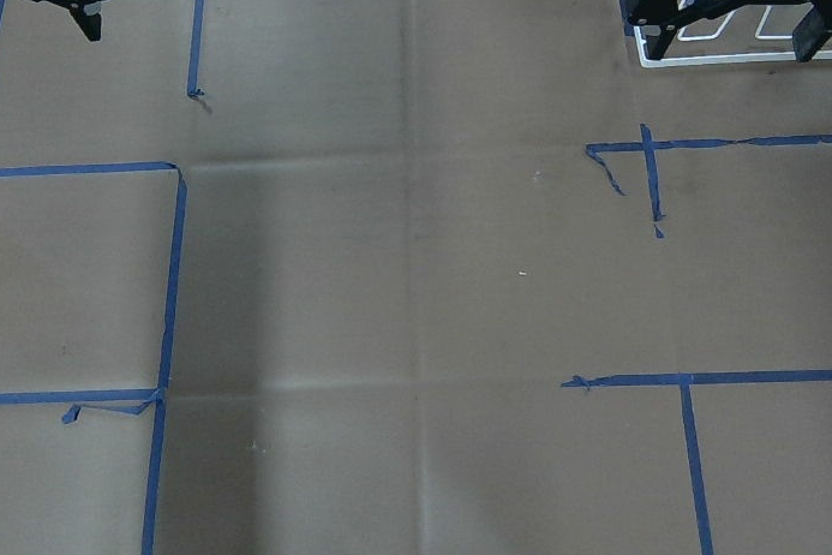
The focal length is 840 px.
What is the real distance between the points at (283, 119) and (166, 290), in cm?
21.9
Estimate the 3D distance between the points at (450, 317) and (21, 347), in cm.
42.3
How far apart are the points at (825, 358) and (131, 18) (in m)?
0.813
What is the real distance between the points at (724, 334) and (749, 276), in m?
0.063
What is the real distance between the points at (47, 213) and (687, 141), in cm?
67.4
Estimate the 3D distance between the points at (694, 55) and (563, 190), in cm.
21.5
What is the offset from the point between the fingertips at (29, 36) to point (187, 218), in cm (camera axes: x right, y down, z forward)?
4.0, 14.3, 28.6
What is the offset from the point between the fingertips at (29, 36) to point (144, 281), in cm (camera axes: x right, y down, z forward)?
0.3, 20.5, 26.0
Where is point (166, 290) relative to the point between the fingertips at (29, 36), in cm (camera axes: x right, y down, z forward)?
2.6, 21.3, 25.3
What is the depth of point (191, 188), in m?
0.883
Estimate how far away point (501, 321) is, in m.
0.806
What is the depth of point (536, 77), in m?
0.914
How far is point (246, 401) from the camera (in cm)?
79.1
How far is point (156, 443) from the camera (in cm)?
77.5
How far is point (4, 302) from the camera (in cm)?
84.2
